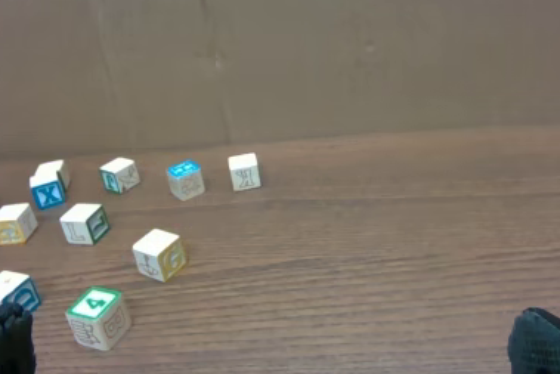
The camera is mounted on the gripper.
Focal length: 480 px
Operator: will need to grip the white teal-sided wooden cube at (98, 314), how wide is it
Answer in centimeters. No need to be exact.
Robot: 5 cm.
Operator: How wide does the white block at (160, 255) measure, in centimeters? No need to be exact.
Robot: 4 cm.
